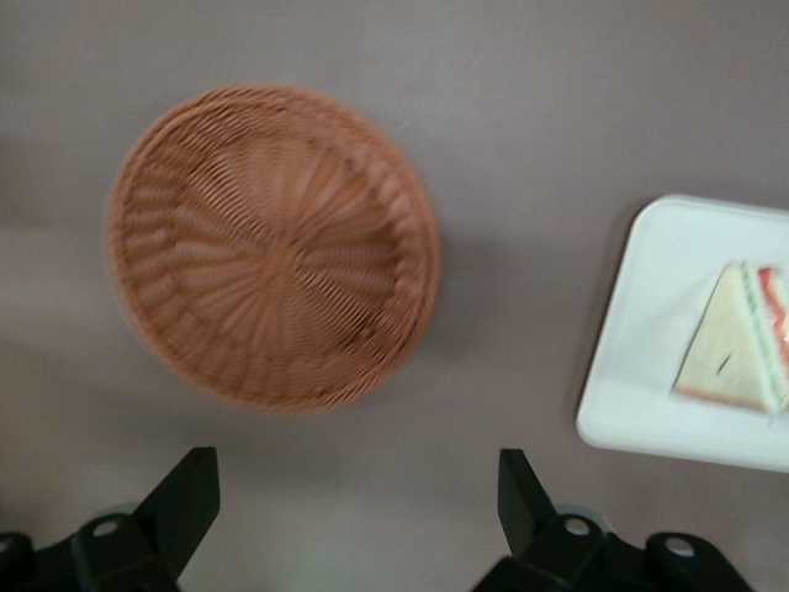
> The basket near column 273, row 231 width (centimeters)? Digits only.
28.8
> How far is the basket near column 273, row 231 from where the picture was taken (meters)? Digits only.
0.458
